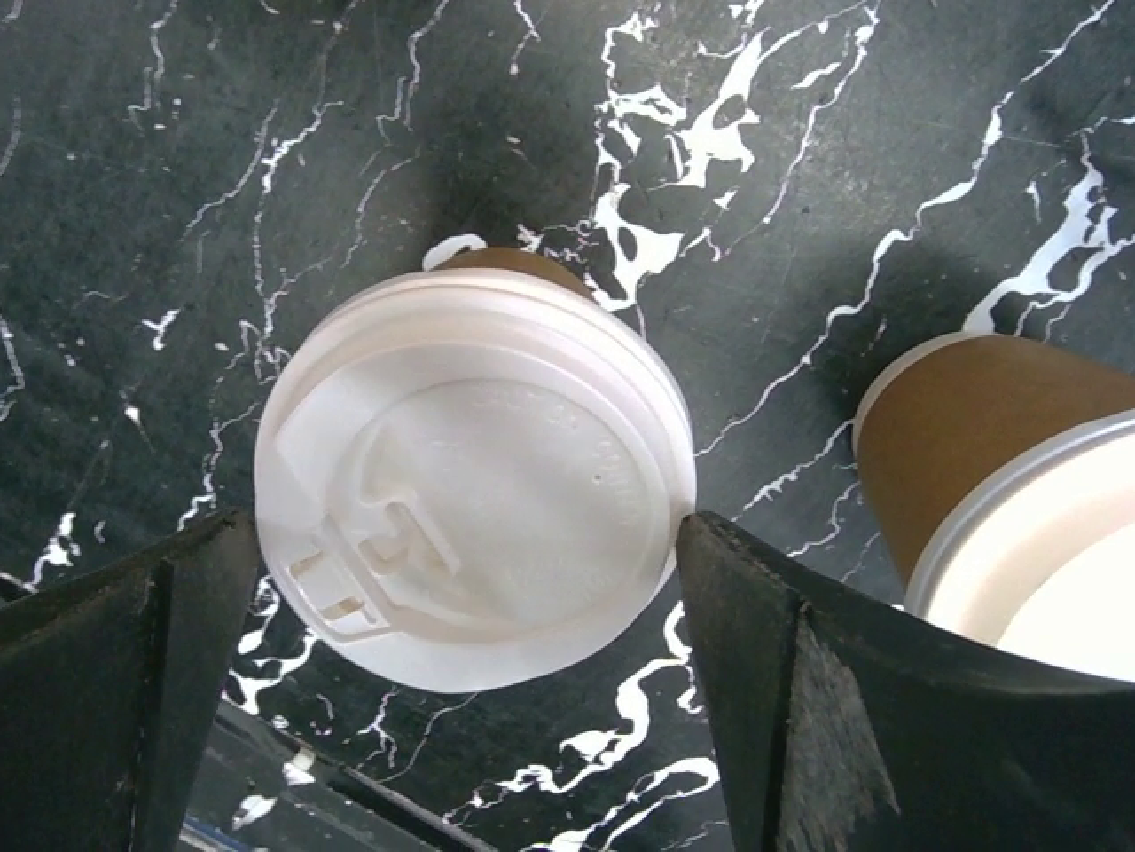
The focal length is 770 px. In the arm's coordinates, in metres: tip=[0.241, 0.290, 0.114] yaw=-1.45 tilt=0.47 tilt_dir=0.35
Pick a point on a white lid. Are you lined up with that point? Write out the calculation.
White lid: pixel (476, 444)
Going straight down, the gripper lands at: (461, 524)
Offset right in the picture ≈ 0.003 m
Offset up in the picture ≈ 0.020 m
Picture right, in the arm's axes = (cos(yaw), sin(yaw)) = (cos(-1.45), sin(-1.45)) = (0.121, -0.993)
Picture up, in the arm's axes = (-sin(yaw), cos(yaw)) = (0.993, 0.121)
Move = offset right * picture right + offset up * picture up = 0.003 * (0.121, -0.993) + 0.020 * (0.993, 0.121) = (0.020, -0.001) m
Goal = tip + move = (0.241, 0.290) + (0.020, -0.001) = (0.261, 0.289) m
Length of the move = sqrt(0.020^2 + (-0.001)^2) = 0.02002 m
Lined up (within 0.02 m)? 0.02002 >= 0.02, so no
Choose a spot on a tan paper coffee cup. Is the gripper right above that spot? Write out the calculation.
Tan paper coffee cup: pixel (978, 394)
Going straight down, the gripper lands at: (461, 524)
Offset right in the picture ≈ 0.117 m
Offset up in the picture ≈ 0.012 m
Picture right, in the arm's axes = (cos(yaw), sin(yaw)) = (cos(-1.45), sin(-1.45)) = (0.121, -0.993)
Picture up, in the arm's axes = (-sin(yaw), cos(yaw)) = (0.993, 0.121)
Move = offset right * picture right + offset up * picture up = 0.117 * (0.121, -0.993) + 0.012 * (0.993, 0.121) = (0.026, -0.115) m
Goal = tip + move = (0.241, 0.290) + (0.026, -0.115) = (0.267, 0.175) m
Length of the move = sqrt(0.026^2 + (-0.115)^2) = 0.118 m
Lined up (within 0.02 m)? 0.118 >= 0.02, so no
